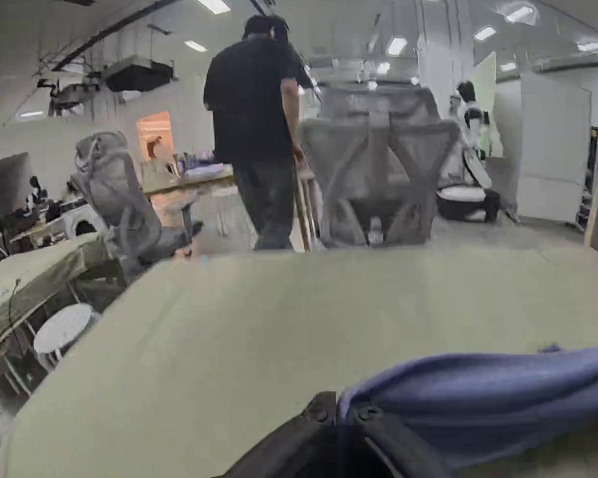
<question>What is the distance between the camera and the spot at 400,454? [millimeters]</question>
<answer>Roughly 58 millimeters</answer>
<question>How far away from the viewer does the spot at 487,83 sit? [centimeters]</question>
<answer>Roughly 267.7 centimeters</answer>
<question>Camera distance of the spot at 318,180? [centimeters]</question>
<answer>Roughly 98.1 centimeters</answer>
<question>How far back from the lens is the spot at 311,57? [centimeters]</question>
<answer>Roughly 642.0 centimeters</answer>
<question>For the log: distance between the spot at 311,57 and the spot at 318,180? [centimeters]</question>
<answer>Roughly 720.1 centimeters</answer>
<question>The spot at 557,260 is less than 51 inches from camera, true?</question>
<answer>Yes</answer>
